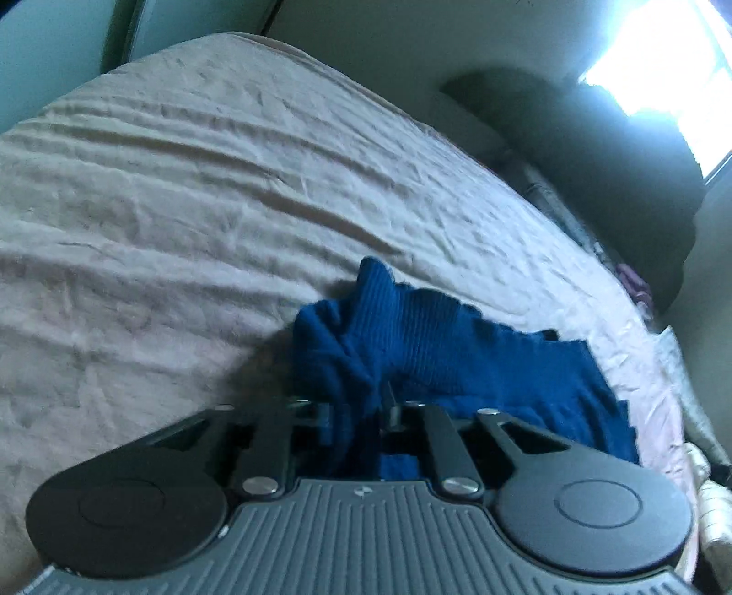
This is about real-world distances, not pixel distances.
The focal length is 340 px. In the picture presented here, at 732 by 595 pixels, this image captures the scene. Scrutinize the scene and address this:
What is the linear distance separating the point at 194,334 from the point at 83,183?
0.377ft

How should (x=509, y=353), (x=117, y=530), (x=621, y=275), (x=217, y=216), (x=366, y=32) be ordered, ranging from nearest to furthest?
(x=117, y=530), (x=217, y=216), (x=509, y=353), (x=366, y=32), (x=621, y=275)

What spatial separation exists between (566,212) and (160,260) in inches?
45.48

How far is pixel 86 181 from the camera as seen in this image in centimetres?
13.5

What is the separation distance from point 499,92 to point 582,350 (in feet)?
3.920

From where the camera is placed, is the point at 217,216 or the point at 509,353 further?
the point at 509,353

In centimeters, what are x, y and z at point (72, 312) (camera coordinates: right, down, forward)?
(-12.0, 0.3, 10.4)

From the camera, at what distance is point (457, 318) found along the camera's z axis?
21.2cm

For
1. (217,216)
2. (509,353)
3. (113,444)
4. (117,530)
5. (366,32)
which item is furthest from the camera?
(366,32)

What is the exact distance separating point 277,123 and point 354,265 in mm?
161

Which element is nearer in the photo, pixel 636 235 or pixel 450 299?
pixel 450 299

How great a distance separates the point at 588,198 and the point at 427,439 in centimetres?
170.3

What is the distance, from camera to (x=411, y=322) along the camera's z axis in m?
0.196

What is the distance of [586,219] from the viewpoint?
1.290 m

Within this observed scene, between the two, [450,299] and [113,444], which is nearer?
[113,444]

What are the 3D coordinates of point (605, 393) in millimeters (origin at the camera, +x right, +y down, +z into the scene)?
(270, 98, 298)

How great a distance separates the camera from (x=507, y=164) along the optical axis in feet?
3.803

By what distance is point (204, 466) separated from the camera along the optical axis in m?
0.064

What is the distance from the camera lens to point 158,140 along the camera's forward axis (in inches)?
7.07

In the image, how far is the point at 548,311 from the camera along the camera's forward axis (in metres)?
0.363

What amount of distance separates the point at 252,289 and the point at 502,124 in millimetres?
1384

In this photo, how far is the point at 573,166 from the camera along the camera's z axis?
1.210 meters

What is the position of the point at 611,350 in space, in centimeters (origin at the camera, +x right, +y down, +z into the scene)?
(40.6, 7.4, 44.1)
